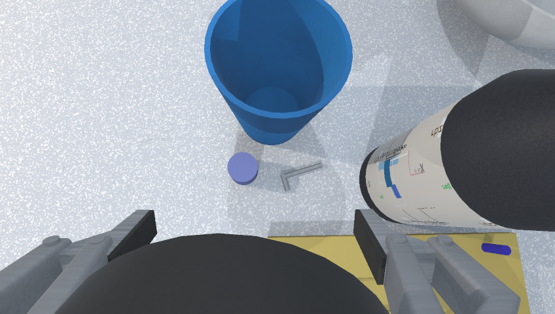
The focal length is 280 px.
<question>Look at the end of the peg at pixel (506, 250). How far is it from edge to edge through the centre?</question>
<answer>About 7 millimetres</answer>
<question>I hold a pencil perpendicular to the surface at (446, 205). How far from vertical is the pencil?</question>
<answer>About 90 degrees</answer>
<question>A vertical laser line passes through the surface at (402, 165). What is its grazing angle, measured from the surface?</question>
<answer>About 0 degrees</answer>
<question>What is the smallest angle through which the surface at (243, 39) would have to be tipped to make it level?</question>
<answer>About 83 degrees</answer>
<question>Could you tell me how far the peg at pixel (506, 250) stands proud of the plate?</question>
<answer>About 19 millimetres</answer>
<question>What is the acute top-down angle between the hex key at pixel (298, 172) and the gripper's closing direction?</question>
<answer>About 17 degrees</answer>
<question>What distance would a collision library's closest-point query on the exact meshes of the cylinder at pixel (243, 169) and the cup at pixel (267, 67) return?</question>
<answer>About 13 millimetres</answer>
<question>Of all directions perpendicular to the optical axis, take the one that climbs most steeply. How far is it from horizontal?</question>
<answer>About 12 degrees</answer>
